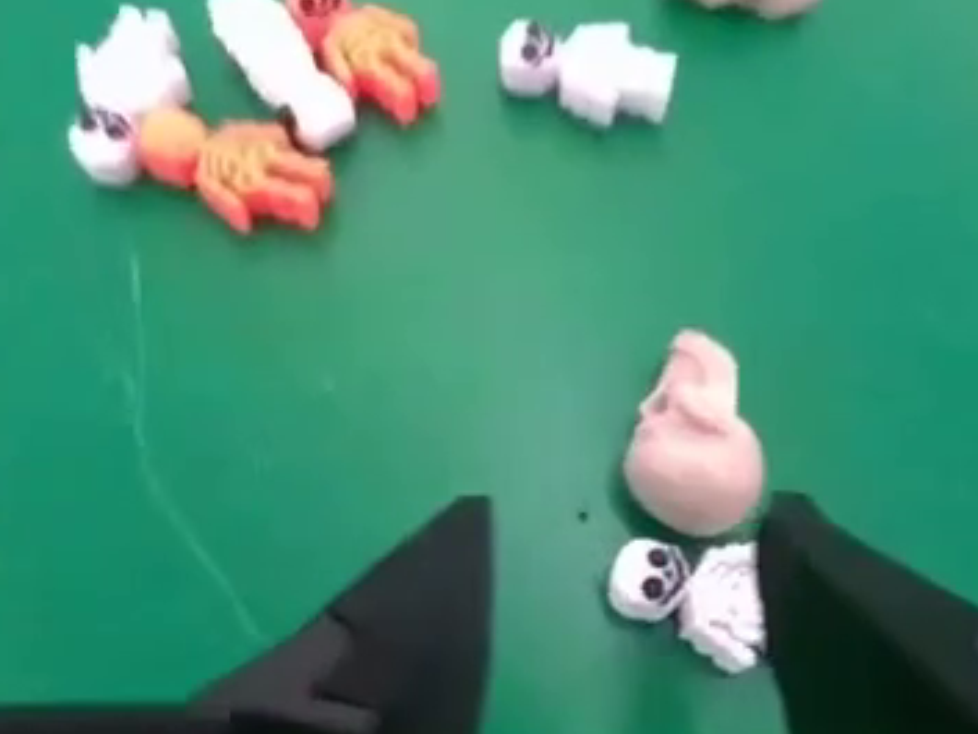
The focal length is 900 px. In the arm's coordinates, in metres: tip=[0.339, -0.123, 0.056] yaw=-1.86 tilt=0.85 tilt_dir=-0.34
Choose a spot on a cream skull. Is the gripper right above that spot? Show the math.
Cream skull: at (696, 444)
Spot straight below the gripper: (598, 602)
Gap right in the image ≈ 0.013 m
Gap up in the image ≈ 0.020 m
Image right, in the arm's axes = (cos(yaw), sin(yaw)) = (cos(-1.86), sin(-1.86)) = (-0.285, -0.958)
Image up, in the arm's axes = (-sin(yaw), cos(yaw)) = (0.958, -0.285)
Move = gap right * image right + gap up * image up = 0.013 * (-0.285, -0.958) + 0.020 * (0.958, -0.285) = (0.015, -0.018) m
New position = tip + move = (0.339, -0.123) + (0.015, -0.018) = (0.354, -0.141) m
Distance to move = sqrt(0.015^2 + (-0.018)^2) = 0.023 m
Lined up (within 0.02 m)? 0.023 >= 0.02, so no
